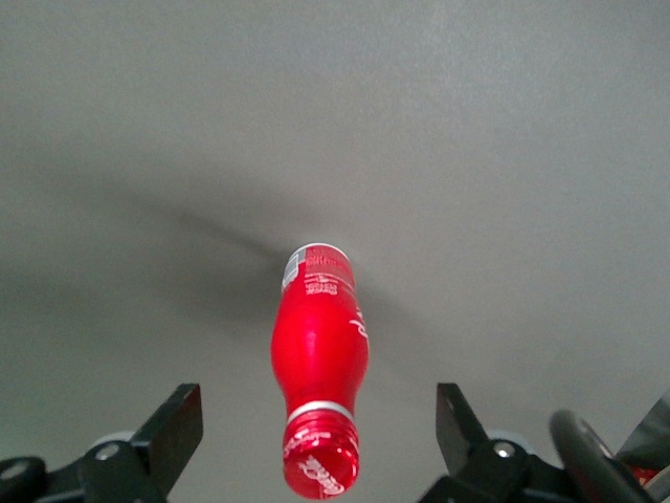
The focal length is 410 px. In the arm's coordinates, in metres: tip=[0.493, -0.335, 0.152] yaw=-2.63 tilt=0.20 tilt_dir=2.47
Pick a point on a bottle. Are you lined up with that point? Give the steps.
Bottle: pixel (319, 335)
Going straight down, the gripper lands at: (314, 390)
Gap right in the image ≈ 0.003 m
Gap up in the image ≈ 0.007 m
Image right, in the arm's axes = (cos(yaw), sin(yaw)) = (cos(-2.63), sin(-2.63)) = (-0.872, -0.490)
Image up, in the arm's axes = (-sin(yaw), cos(yaw)) = (0.490, -0.872)
Move = gap right × image right + gap up × image up = 0.003 × (-0.872, -0.490) + 0.007 × (0.490, -0.872) = (0.001, -0.008) m
New position = tip + move = (0.493, -0.335) + (0.001, -0.008) = (0.494, -0.343) m
Distance to move = √(0.001² + (-0.008)²) = 0.008 m
Lined up (within 0.02 m)? 0.008 < 0.02, so yes
